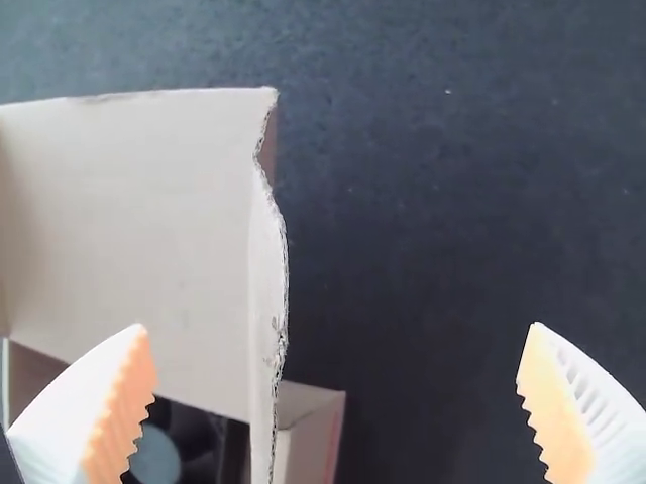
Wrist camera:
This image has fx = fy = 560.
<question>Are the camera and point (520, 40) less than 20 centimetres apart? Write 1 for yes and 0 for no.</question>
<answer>0</answer>
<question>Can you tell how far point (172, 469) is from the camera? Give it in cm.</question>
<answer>28.2 centimetres.</answer>
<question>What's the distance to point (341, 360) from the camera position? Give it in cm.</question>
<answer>29.4 centimetres.</answer>
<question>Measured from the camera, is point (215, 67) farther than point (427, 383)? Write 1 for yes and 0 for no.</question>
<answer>1</answer>
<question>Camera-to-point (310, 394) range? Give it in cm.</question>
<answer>27.6 centimetres.</answer>
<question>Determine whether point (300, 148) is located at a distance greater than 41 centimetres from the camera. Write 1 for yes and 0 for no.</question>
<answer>0</answer>
